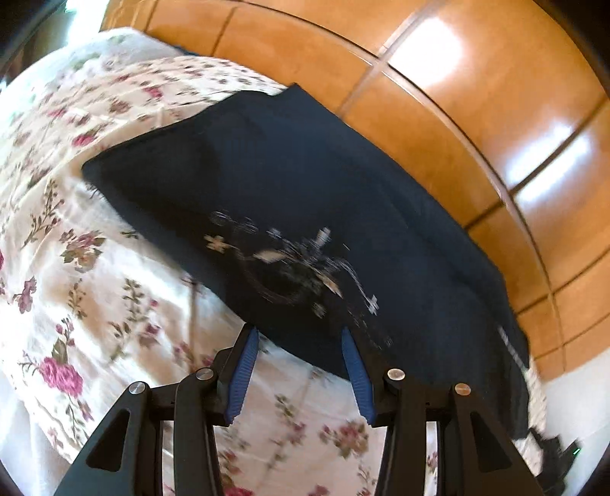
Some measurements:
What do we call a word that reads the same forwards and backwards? It is called a palindrome.
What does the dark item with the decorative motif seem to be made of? Fabric
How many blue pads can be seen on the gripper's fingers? Two
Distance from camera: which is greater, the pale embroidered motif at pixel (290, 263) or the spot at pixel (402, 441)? The pale embroidered motif at pixel (290, 263)
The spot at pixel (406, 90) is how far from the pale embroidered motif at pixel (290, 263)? 43.6 centimetres
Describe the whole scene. A dark piece of cloth with a pale, leafy embroidered design lies on a light fabric printed with pink flowers. Behind it is a shiny orange-brown panelled surface with bright reflections. The black gripper reaches in from the bottom of the view.
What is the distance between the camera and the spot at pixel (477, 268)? 27.7 centimetres
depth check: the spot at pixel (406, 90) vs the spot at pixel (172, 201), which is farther The spot at pixel (406, 90)
